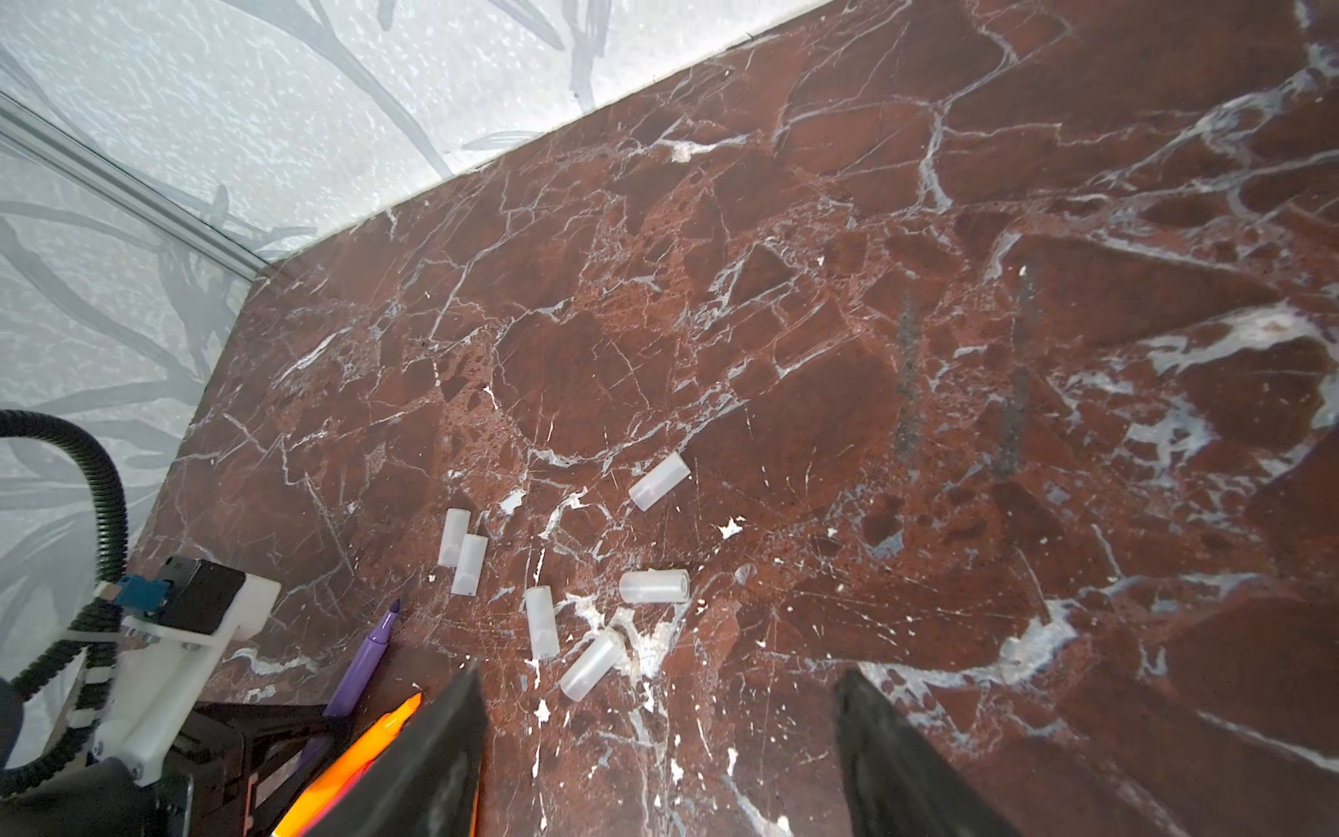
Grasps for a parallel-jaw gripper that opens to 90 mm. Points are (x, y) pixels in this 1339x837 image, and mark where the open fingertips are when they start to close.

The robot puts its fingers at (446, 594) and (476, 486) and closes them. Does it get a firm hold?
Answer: Yes

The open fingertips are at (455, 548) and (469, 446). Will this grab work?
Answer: No

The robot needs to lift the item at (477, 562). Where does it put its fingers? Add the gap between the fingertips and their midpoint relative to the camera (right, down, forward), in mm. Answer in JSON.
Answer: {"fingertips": [[462, 611], [483, 495]], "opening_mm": 73, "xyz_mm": [-124, 82, 322]}

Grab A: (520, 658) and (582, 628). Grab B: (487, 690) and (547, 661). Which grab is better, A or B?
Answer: A

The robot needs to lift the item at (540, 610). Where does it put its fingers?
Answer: [[524, 631], [573, 614]]

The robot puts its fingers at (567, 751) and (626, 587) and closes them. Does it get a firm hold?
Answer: No

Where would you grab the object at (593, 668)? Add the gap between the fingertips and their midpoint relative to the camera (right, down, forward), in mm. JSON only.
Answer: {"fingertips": [[578, 639], [619, 695]], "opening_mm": 38, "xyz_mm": [-30, 124, 256]}

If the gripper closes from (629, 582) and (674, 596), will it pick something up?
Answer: No

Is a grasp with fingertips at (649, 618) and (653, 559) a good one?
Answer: Yes

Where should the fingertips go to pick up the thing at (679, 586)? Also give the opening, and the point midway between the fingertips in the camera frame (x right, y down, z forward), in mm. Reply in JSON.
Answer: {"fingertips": [[658, 552], [659, 625]], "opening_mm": 36, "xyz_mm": [3, 85, 258]}

